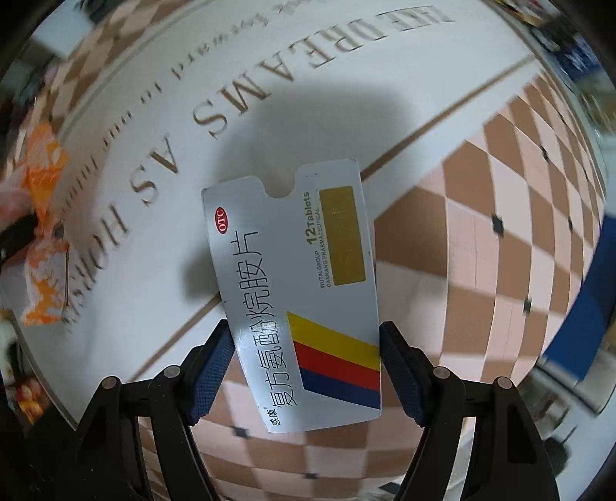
Input: What's the grasp width for the flat white medicine box? Round it.
Output: Somewhere near 6 centimeters.
